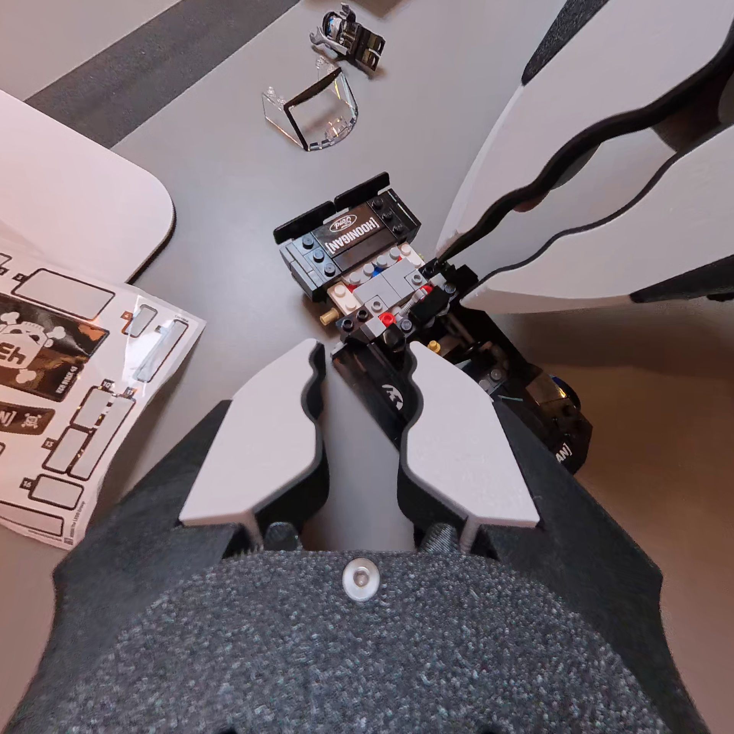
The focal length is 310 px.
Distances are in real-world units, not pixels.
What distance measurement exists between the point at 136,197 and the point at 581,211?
0.263m

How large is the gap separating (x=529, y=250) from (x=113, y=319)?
22.2 cm

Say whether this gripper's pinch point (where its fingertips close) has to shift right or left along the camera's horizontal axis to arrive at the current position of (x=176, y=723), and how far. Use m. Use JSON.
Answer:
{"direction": "left", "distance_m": 0.021}

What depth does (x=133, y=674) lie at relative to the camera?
0.040 meters

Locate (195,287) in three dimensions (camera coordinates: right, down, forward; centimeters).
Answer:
(-8.3, -3.9, 15.0)

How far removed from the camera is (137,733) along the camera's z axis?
1.40 inches

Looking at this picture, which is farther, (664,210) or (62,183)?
(62,183)

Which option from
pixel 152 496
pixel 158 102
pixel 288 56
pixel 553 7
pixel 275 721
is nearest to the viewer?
pixel 275 721

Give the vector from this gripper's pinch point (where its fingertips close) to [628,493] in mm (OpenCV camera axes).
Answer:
(138, 75, 18)

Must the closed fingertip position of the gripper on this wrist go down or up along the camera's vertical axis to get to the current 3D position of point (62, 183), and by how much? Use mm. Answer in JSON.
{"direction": "up", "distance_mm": 79}

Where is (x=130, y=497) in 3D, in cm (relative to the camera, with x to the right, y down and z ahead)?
(-4.9, 2.7, 6.4)

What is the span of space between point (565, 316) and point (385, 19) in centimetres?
24.4

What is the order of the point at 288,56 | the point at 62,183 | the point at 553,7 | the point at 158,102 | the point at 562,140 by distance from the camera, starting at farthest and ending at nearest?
the point at 553,7 > the point at 288,56 > the point at 158,102 > the point at 62,183 > the point at 562,140

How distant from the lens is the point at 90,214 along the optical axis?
0.479ft

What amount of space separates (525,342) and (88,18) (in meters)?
0.311

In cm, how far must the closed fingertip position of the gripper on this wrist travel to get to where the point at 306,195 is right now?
9.8

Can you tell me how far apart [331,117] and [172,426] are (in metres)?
0.198

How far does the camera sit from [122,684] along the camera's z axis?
0.127 feet

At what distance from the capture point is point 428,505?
0.069m

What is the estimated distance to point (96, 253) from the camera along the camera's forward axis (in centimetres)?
14.2

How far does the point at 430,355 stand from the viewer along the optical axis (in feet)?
0.377

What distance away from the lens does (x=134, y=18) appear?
0.182 metres

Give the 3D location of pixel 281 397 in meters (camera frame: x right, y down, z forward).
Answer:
(-0.026, 0.009, 0.093)

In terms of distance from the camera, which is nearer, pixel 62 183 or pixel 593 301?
pixel 593 301

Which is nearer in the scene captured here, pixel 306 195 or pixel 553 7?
pixel 306 195

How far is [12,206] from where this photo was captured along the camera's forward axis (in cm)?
14.0

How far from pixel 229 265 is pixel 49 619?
0.156 m
